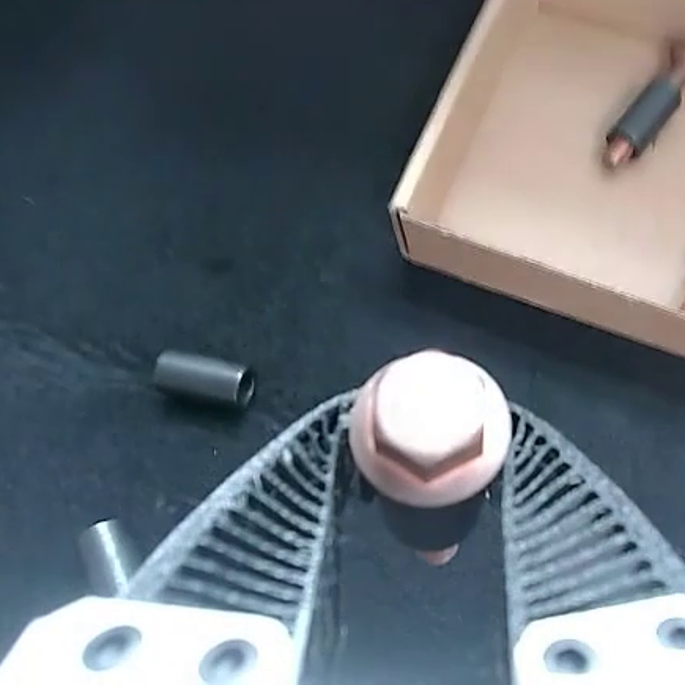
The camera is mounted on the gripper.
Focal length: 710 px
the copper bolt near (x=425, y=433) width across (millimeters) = 25
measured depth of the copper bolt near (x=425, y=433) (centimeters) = 10.6
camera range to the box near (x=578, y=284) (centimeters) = 25.6
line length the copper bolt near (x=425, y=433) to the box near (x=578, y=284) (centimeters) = 16.0
